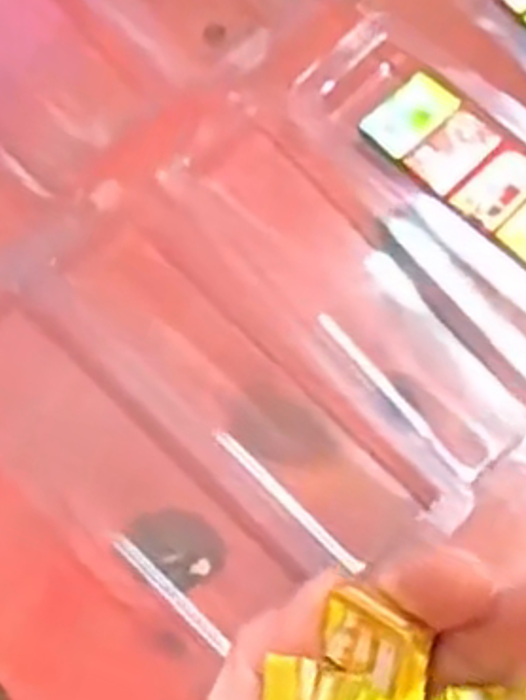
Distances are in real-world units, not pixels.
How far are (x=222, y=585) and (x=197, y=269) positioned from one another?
0.091 meters

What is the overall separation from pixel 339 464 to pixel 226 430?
3.2 cm

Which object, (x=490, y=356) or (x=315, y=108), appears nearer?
(x=490, y=356)

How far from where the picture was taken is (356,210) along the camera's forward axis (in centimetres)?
34.6

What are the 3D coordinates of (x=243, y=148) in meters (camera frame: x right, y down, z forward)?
(-0.005, -0.058, 0.362)

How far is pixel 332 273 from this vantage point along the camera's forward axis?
0.342m

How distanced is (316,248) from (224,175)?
36 mm

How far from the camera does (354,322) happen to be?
33.6cm

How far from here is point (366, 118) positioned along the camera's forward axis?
35.5cm

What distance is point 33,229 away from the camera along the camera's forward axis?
14.25 inches

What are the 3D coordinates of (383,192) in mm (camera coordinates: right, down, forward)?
(34, -44, 347)

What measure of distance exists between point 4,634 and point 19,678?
1.2 cm

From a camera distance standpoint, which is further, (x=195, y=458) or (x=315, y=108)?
(x=315, y=108)

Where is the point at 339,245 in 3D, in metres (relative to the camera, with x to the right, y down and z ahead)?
(0.022, -0.029, 0.345)

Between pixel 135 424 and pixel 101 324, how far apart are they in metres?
0.032

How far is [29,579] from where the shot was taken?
1.055ft

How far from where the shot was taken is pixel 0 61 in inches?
15.17

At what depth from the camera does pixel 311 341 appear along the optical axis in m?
0.337

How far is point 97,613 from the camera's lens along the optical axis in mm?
314

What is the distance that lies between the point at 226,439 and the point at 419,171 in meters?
0.094
